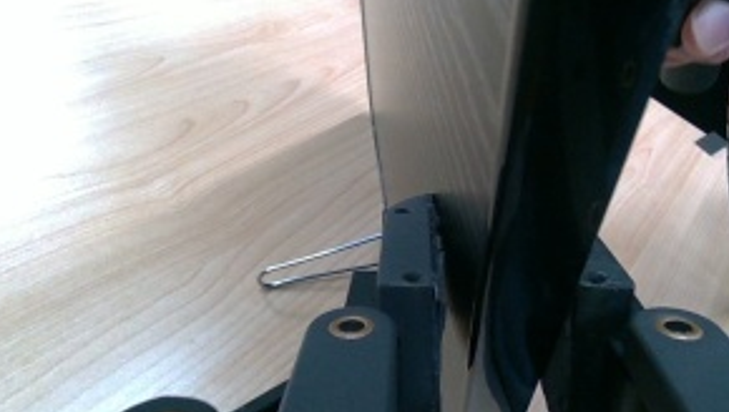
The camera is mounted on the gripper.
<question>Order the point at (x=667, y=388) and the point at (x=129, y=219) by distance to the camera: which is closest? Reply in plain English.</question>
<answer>Of the point at (x=667, y=388) and the point at (x=129, y=219), nearest the camera position is the point at (x=667, y=388).</answer>
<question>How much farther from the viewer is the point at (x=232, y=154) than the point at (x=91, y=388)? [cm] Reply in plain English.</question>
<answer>The depth gap between the point at (x=91, y=388) and the farther point at (x=232, y=154) is 11.4 centimeters.</answer>
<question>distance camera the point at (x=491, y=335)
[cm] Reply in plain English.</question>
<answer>From the look of it, the point at (x=491, y=335) is 7.9 centimeters from the camera.</answer>
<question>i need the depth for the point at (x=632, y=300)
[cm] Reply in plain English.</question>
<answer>Measured from the camera, the point at (x=632, y=300) is 7.7 centimeters away.</answer>
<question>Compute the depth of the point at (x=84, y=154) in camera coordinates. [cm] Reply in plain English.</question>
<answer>The point at (x=84, y=154) is at a depth of 31.7 centimeters.</answer>
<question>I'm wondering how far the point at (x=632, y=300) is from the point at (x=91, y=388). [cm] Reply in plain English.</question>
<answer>The actual distance between the point at (x=91, y=388) and the point at (x=632, y=300) is close to 22.5 centimeters.</answer>
